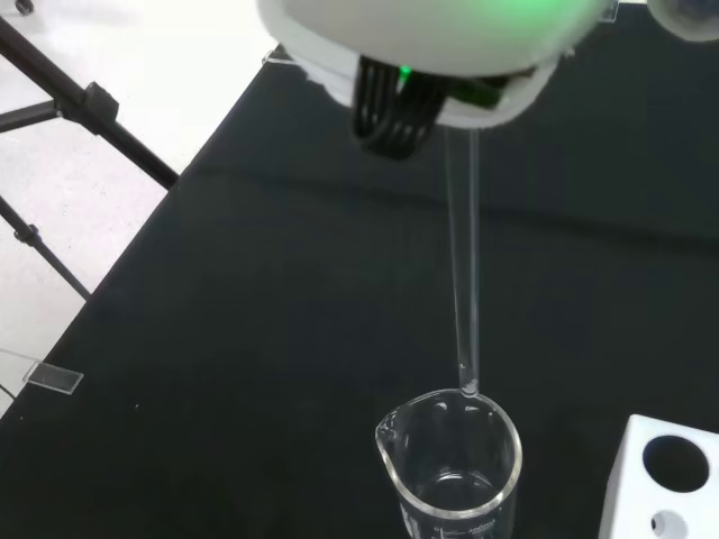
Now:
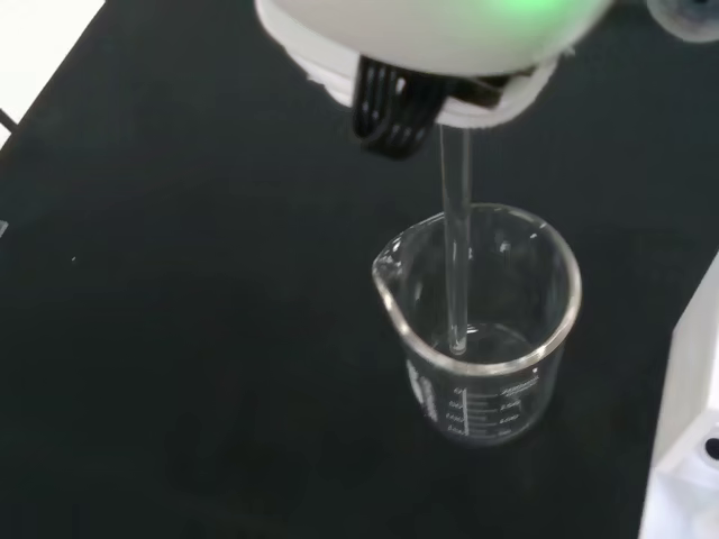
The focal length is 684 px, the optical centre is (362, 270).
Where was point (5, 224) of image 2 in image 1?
[81, 375]
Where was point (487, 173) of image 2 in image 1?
[464, 347]
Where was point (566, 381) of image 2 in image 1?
[524, 520]
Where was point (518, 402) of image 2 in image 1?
[482, 537]
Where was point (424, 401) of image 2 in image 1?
[412, 534]
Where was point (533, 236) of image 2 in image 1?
[490, 414]
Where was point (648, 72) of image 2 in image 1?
[588, 270]
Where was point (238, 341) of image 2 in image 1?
[267, 482]
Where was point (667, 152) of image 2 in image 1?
[602, 335]
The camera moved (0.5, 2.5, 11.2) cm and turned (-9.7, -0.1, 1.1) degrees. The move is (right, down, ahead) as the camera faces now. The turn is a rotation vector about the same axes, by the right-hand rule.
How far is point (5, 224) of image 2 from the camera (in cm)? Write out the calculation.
Same point in image 1: (81, 375)
Lens distortion: small
With the camera's turn undone = (81, 375) rotated by (9.7, 0.1, -1.1) degrees = (87, 264)
Parallax in x = 87 - 5 = 82 px
Pixels from centre = 87 - 362 = -275 px
Depth = (focal length × move right - pixels from centre × move ahead) / parallax = (684 × 0.5 - (-275) × 11.2) / 82 = (342 - (-3080)) / 82 = 3422 / 82 = 41.7 cm
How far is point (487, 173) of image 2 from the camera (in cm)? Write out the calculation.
Same point in image 1: (464, 347)
Lens distortion: small
With the camera's turn undone = (464, 347) rotated by (9.7, 0.1, -1.1) degrees = (465, 229)
Parallax in y = 229 - 173 = 56 px
Pixels from centre = 229 - 270 = -41 px
Depth = (focal length × move down - pixels from centre × move ahead) / parallax = (684 × 2.5 - (-41) × 11.2) / 56 = (1710 - (-459.2)) / 56 = 2169.2 / 56 = 38.7 cm
